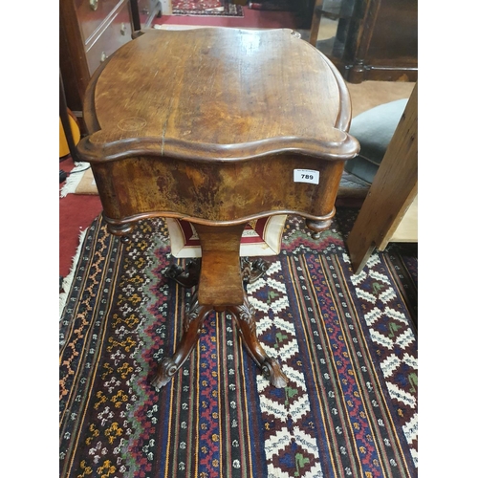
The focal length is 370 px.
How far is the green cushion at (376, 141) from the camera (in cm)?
166.1
